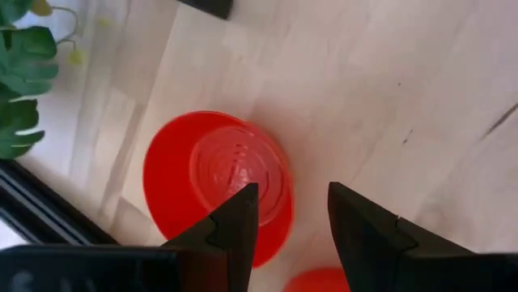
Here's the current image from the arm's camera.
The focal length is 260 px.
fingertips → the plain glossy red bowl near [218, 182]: 0.122 meters
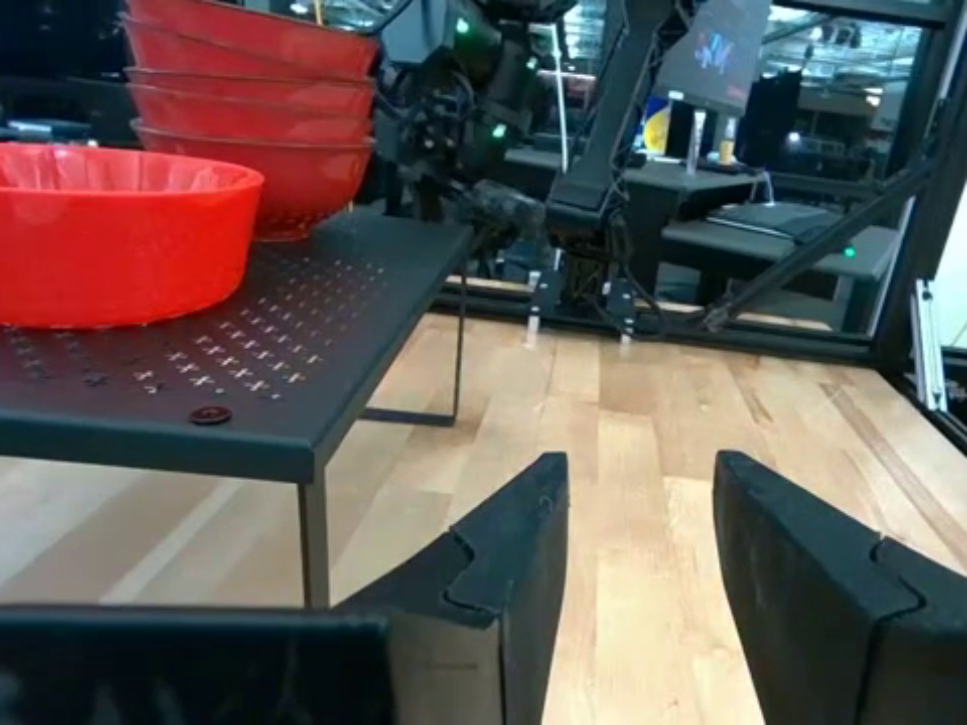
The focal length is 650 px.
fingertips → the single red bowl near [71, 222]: 0.184 meters
